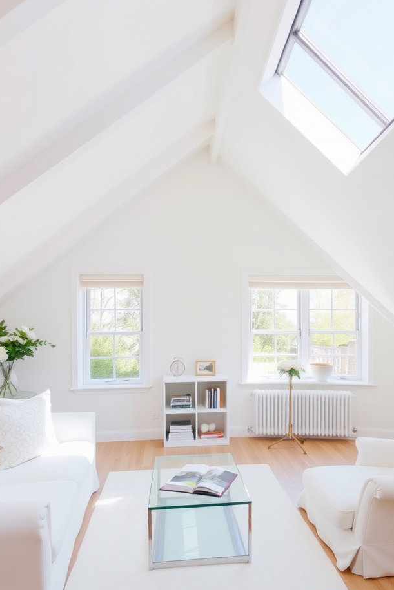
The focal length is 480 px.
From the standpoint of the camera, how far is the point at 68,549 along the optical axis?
2.64 meters

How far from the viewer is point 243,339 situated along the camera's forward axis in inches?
214

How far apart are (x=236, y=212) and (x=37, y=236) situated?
2.27 metres

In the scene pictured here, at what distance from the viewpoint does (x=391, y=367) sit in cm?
531

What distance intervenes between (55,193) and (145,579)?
270cm

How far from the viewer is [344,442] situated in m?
5.12

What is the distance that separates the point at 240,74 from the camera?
341 cm

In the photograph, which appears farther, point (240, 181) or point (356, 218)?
point (240, 181)

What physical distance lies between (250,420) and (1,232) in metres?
3.35

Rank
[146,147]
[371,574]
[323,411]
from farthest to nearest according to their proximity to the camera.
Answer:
[323,411] → [146,147] → [371,574]

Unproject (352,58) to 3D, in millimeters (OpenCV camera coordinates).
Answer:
(800, -1202, 2502)

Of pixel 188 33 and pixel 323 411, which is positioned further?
pixel 323 411

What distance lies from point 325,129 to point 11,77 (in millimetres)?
1913

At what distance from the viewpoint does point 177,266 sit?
544 cm

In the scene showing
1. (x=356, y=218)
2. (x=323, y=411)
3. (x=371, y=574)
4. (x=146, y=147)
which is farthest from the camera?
(x=323, y=411)

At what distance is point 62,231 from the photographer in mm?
4854

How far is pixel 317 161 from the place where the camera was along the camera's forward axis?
3300 millimetres

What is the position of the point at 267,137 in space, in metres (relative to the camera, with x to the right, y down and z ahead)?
(0.56, -1.22, 3.80)

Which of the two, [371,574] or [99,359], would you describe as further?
[99,359]

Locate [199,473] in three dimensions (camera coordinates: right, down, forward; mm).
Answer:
(20, 1191, 3085)

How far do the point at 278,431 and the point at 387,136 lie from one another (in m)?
3.71

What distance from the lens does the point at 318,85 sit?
2.94m

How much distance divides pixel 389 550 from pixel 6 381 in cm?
356
